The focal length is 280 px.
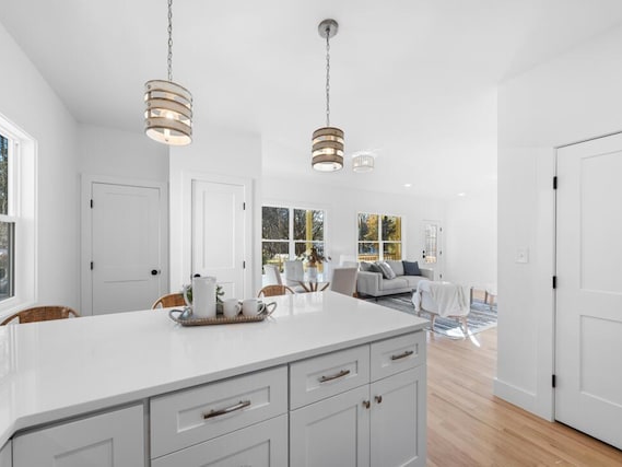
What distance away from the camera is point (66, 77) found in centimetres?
221

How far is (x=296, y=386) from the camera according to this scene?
1.05 metres

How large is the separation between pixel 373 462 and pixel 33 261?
2.71 m

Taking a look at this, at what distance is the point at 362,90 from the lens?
2537 millimetres

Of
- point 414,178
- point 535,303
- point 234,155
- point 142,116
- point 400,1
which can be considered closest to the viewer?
point 400,1

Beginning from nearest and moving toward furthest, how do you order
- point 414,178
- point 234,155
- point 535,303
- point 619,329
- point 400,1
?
point 400,1
point 619,329
point 535,303
point 234,155
point 414,178

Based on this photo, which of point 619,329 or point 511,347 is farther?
point 511,347

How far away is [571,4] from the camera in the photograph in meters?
1.67

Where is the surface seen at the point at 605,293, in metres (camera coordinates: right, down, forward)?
(1.92, 0.39, 1.95)

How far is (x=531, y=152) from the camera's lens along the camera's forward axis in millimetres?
2288

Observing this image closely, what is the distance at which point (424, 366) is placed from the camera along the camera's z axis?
1.47 metres

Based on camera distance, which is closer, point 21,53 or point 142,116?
point 21,53

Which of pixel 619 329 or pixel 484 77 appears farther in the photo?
pixel 484 77

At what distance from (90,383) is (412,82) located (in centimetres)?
280

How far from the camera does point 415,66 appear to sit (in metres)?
2.18

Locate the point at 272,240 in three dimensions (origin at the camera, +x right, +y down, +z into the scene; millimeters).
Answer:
(-872, 145, 6164)

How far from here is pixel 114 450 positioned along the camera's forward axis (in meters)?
0.74

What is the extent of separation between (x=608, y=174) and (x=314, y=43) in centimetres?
212

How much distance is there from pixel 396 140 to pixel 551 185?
2.03 m

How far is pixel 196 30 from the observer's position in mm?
1754

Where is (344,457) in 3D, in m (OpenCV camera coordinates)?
(0.14, 0.94, 1.19)

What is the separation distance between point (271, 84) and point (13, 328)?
2.35 metres

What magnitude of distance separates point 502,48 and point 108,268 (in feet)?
14.0
